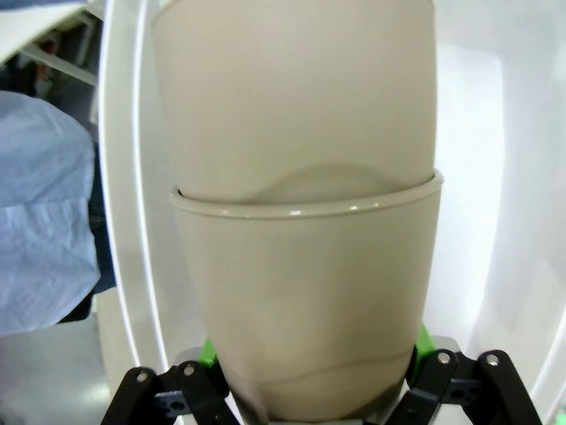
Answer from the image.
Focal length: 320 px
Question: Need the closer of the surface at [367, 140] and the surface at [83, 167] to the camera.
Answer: the surface at [367, 140]

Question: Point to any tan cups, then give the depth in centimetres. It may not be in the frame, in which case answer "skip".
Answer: [305, 292], 6.6 centimetres

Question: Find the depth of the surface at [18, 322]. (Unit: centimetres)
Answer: 33.9 centimetres

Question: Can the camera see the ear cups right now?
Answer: no

